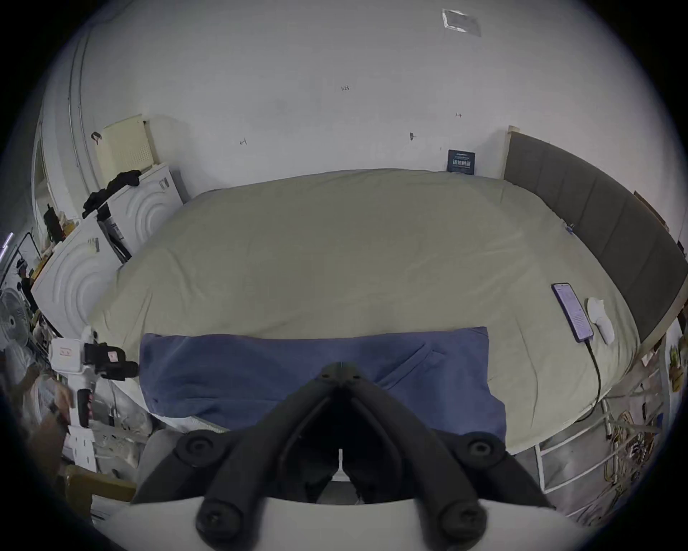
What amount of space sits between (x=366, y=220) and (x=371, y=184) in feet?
1.023

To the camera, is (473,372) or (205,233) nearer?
(473,372)

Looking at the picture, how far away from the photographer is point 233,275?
17.59 inches

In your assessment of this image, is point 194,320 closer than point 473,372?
No

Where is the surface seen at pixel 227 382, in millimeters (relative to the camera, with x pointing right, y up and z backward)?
(-184, -168, -259)

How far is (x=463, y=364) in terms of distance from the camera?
230mm

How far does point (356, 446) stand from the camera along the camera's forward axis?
75 mm

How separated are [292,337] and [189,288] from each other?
341mm

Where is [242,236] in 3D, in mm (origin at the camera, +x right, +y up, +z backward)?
(-312, 122, -573)

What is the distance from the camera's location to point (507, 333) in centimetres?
27.9

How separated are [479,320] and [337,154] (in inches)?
42.23

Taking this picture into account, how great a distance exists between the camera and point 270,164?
1.063 meters

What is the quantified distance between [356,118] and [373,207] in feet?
2.157

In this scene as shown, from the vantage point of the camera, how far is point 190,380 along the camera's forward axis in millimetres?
256

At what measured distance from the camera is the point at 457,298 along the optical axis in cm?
34.6

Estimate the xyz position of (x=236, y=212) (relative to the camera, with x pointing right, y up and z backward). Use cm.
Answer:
(-43.9, 26.0, -73.2)

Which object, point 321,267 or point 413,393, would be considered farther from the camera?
point 321,267

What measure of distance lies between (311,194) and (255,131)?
669 millimetres

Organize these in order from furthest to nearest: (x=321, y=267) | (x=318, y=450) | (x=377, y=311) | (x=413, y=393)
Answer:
(x=321, y=267)
(x=377, y=311)
(x=413, y=393)
(x=318, y=450)

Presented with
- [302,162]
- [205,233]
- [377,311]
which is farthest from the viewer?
[302,162]

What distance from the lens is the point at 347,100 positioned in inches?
31.38

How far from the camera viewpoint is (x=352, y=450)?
0.255 ft

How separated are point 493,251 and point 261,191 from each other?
3.236 feet
